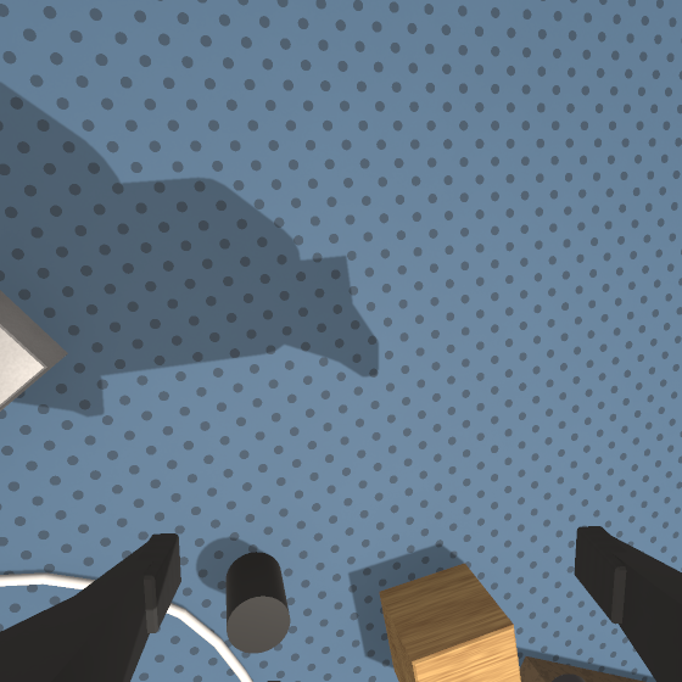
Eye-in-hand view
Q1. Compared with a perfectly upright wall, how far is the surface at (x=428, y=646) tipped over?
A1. 0 degrees

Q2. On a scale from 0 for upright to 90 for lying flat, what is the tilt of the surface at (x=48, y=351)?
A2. 0 degrees

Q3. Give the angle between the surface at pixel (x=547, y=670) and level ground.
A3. 90 degrees

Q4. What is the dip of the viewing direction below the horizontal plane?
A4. 74 degrees

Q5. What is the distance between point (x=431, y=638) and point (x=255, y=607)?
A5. 60 mm

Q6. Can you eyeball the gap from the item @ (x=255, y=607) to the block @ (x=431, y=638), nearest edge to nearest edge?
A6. 39 mm

